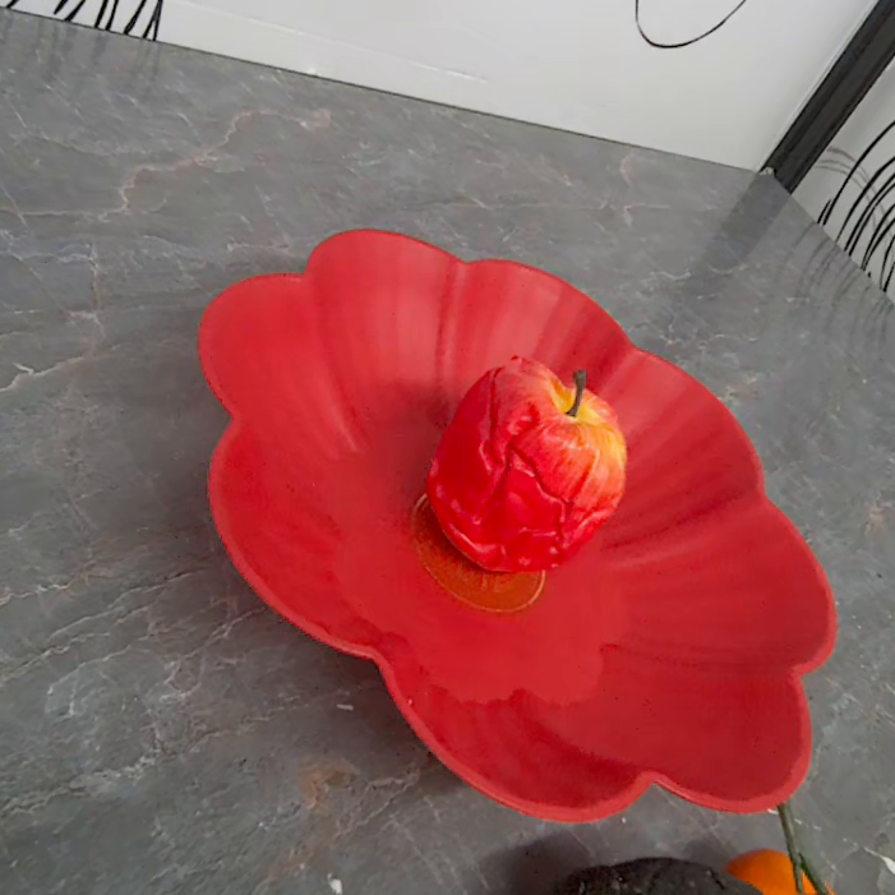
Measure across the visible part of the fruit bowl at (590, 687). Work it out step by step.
Real size: about 24.7 cm
Edge pixels: (249, 281), (801, 779)
Size in pixels = sqrt((801 - 249)^2 + (779 - 281)^2) = 743 px
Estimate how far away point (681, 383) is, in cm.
39.8
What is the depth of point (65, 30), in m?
0.482
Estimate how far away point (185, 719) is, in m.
0.258
